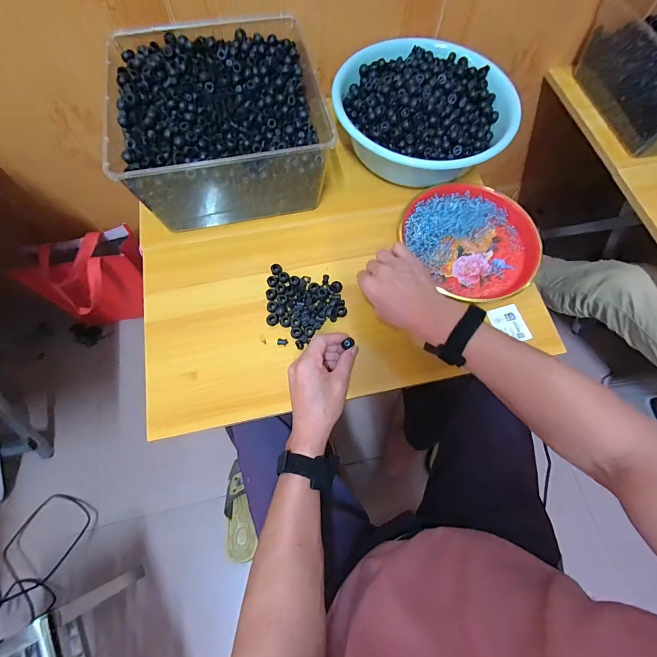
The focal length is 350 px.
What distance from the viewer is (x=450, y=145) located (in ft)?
1.779

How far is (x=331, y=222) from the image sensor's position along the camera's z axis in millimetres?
586

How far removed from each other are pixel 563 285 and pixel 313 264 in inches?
24.14

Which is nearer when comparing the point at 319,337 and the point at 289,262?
the point at 319,337

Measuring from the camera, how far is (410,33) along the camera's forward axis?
2.024ft

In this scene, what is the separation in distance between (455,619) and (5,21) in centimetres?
88.4

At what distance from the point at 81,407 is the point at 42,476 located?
6.94 inches

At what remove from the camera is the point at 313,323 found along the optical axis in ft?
1.668

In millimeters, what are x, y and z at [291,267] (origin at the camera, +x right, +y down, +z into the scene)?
(-58, -95, 550)

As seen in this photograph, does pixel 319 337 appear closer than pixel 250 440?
Yes

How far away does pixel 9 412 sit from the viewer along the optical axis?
0.809 m

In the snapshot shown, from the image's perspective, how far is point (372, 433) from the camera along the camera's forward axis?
0.903 meters

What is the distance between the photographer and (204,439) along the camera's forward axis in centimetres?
99.1

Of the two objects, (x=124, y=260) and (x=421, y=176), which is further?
(x=124, y=260)

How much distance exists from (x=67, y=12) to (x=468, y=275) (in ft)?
2.253

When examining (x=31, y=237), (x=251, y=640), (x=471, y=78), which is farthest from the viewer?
(x=31, y=237)

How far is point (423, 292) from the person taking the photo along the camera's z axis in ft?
1.423

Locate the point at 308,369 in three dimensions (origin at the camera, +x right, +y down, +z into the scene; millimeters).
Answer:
(-25, 49, 425)

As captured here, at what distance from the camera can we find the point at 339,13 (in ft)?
1.862

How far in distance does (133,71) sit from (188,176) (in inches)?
7.64

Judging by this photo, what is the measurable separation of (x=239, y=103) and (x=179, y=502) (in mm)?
907

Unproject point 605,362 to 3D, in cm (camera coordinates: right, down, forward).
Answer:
(73.2, 9.0, 92.5)

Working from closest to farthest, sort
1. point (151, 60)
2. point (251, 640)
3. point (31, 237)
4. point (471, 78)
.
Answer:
point (251, 640) < point (151, 60) < point (471, 78) < point (31, 237)
